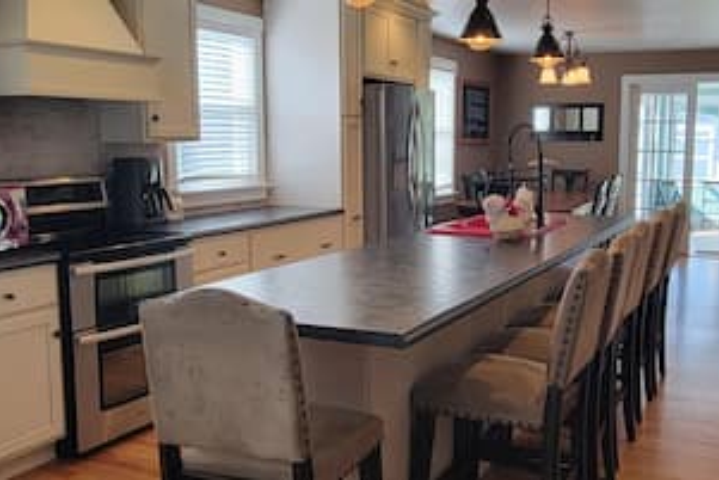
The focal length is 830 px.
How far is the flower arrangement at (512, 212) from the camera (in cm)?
378.5
